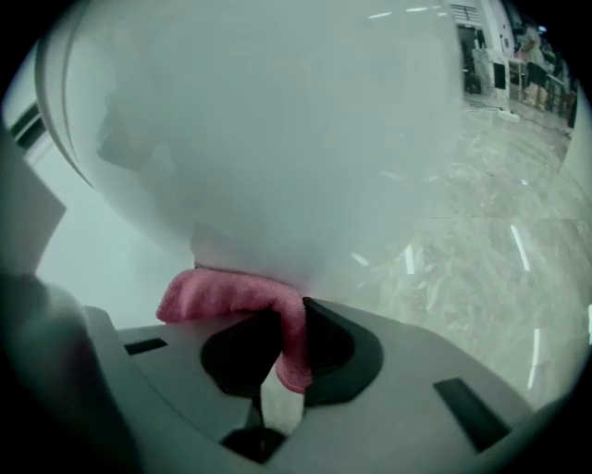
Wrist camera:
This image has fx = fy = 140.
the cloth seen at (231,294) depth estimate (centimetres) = 9.4
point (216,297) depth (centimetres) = 9.4
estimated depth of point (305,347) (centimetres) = 8.9
